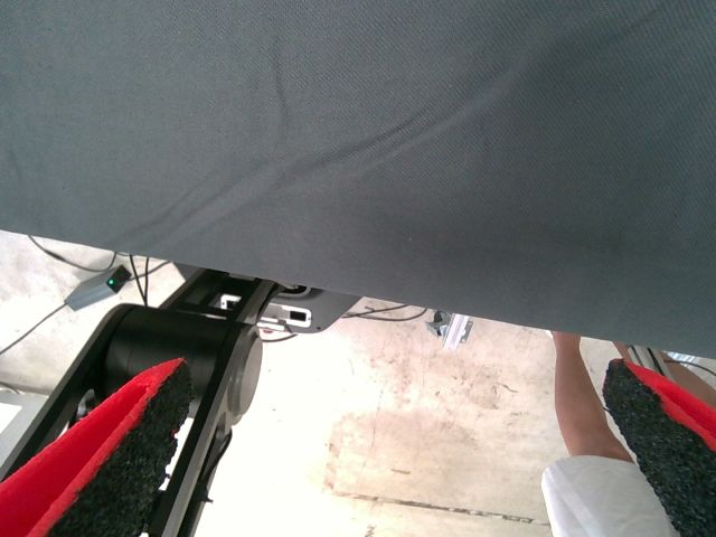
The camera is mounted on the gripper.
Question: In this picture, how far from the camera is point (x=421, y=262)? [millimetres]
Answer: 197 millimeters.

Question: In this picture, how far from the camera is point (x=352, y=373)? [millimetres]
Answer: 1346 millimeters.

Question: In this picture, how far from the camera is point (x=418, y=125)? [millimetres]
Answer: 157 millimeters.

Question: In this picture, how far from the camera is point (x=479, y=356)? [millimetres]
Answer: 1237 millimeters.

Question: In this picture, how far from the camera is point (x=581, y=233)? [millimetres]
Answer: 180 millimeters.

